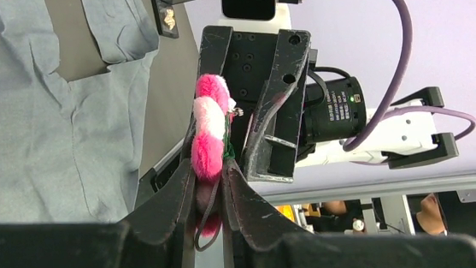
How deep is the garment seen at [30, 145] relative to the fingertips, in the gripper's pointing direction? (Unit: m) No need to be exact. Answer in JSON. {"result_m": 0.11}
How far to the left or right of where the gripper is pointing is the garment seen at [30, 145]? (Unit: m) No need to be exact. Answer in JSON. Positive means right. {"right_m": -0.18}
